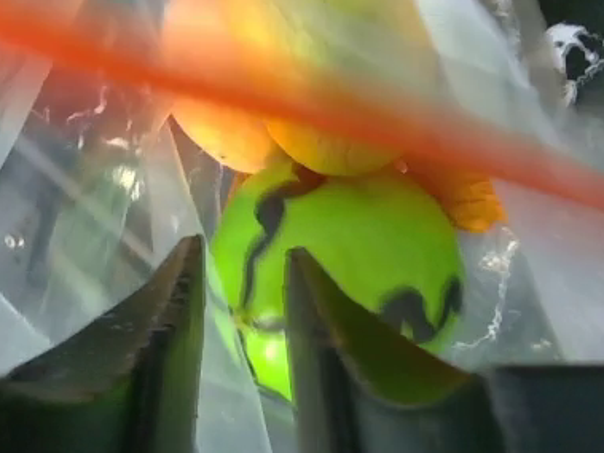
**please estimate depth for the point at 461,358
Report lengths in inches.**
11.6

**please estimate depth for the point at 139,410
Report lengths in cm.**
6.9

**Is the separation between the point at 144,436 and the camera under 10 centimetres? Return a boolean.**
True

